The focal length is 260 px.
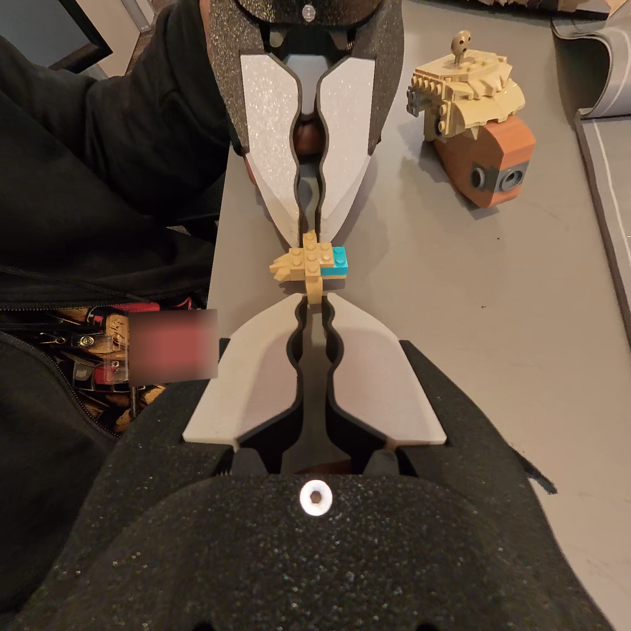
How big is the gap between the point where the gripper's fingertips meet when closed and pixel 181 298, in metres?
0.216

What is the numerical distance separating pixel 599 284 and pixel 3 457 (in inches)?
14.87

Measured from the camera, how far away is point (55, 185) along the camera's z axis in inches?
9.09

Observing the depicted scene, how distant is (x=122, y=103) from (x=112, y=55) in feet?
9.281

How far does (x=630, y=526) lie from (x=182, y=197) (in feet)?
1.460

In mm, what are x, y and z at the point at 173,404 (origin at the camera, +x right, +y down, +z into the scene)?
(-38, 24, 71)

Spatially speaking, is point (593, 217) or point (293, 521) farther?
point (593, 217)

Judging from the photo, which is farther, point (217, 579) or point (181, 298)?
point (181, 298)

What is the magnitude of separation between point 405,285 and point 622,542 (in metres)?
0.146

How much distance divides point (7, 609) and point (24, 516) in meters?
0.068

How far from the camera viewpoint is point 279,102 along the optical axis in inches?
5.12

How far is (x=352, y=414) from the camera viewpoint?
0.228 feet

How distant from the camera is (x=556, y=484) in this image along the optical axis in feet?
0.396

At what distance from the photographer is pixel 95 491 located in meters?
0.053

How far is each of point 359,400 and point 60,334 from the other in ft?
0.856

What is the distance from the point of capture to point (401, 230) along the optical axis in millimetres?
182

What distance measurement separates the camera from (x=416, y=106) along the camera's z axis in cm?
18.1

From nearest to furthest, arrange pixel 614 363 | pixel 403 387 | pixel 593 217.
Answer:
pixel 403 387, pixel 614 363, pixel 593 217

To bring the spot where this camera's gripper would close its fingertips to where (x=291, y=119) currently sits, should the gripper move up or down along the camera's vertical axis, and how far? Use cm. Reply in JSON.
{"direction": "up", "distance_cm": 8.8}

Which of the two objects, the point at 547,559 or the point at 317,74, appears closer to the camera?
the point at 547,559

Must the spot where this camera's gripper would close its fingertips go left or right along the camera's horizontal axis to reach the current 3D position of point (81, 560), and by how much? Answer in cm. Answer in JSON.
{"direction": "left", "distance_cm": 3.9}

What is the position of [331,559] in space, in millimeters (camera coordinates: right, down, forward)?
(3, 39, 42)

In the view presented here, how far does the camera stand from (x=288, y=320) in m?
0.105

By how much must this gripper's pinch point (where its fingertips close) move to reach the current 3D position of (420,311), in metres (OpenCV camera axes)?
(0.064, 0.007, 0.016)

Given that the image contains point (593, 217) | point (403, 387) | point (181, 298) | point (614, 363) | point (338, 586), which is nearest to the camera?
point (338, 586)

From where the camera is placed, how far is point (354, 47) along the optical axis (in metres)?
0.126

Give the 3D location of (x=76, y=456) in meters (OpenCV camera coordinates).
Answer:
(-0.181, 0.107, 0.201)
